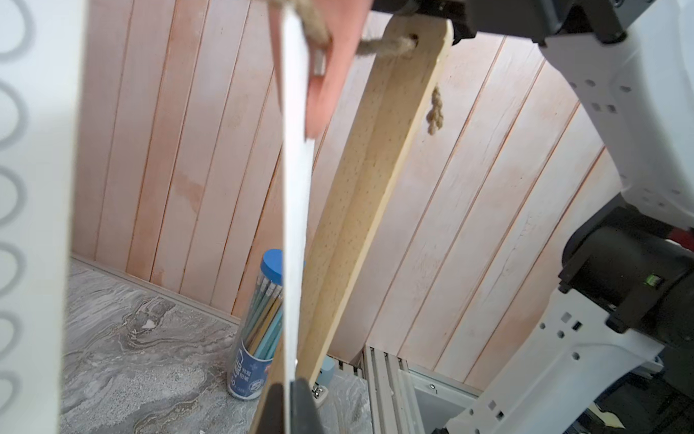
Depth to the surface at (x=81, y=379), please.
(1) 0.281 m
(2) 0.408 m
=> (2) 0.408 m
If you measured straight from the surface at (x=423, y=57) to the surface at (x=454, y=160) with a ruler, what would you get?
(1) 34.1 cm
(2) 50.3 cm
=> (2) 50.3 cm
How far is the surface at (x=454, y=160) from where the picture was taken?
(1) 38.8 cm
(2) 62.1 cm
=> (2) 62.1 cm
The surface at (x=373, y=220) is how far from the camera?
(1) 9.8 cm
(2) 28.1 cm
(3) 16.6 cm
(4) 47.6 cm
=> (3) 16.6 cm
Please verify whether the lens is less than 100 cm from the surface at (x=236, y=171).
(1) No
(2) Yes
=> (2) Yes
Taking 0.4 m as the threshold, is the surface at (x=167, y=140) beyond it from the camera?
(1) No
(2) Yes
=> (2) Yes
